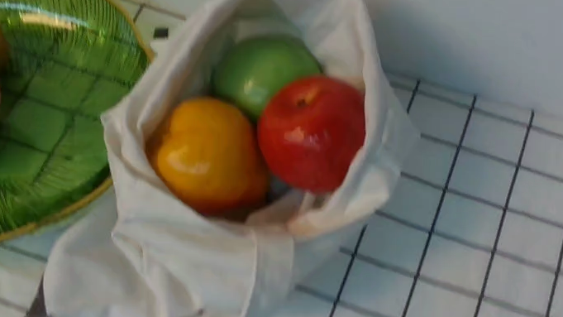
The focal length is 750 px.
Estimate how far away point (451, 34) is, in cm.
55.9
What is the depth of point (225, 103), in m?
0.497
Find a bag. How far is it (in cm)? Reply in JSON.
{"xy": [157, 266], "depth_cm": 51.0}
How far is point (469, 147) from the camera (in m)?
0.594
